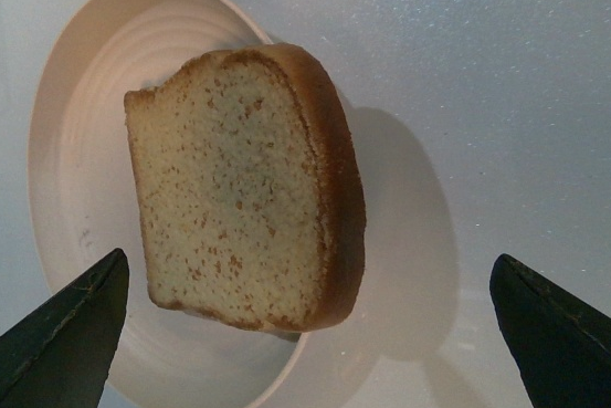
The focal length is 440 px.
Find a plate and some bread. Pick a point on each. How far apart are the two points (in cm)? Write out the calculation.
Plate: at (192, 370), depth: about 23.1 cm
Bread: at (246, 174), depth: about 15.6 cm
Difference in the image plane: about 11.0 cm
Depth difference = 23.1 - 15.6 = 7.5 cm
Distance = sqrt(difference in the image plane^2 + depth difference^2) = sqrt(11.0^2 + 7.5^2) = 13.3 cm
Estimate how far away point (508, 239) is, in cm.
15.6
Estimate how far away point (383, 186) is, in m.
0.181
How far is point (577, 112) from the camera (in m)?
0.142
